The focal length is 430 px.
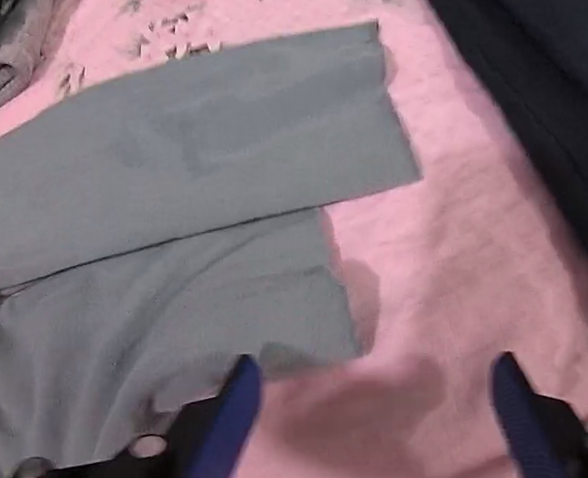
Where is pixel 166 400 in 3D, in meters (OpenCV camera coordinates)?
(-0.050, 0.059, 0.149)

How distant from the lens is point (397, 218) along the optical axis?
15.9 cm

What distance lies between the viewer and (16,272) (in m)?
0.194

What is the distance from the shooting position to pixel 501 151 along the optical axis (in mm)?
161

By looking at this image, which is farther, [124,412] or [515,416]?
[124,412]

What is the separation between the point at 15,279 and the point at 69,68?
159mm

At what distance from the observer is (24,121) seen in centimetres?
25.9

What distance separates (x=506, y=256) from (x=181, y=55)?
207 millimetres

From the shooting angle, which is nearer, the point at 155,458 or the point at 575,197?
the point at 155,458

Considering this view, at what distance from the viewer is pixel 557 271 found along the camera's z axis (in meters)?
0.134

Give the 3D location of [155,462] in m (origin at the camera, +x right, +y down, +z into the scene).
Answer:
(-0.028, 0.041, 0.071)

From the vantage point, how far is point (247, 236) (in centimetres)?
17.0

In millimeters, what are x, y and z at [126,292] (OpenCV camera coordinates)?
(-70, 21, 169)

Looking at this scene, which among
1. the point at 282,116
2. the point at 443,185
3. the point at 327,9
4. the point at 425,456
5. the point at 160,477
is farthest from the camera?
the point at 327,9

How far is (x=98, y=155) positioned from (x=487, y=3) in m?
0.220

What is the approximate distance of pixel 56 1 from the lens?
288mm

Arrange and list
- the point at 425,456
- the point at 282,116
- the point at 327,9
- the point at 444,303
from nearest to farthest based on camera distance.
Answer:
the point at 425,456 < the point at 444,303 < the point at 282,116 < the point at 327,9

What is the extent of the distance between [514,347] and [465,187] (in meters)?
0.065

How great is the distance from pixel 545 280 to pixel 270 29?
192mm

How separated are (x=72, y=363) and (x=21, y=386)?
0.039 m

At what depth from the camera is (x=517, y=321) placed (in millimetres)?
131

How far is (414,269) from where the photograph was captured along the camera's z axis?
14.9cm

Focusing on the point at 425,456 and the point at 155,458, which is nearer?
the point at 155,458
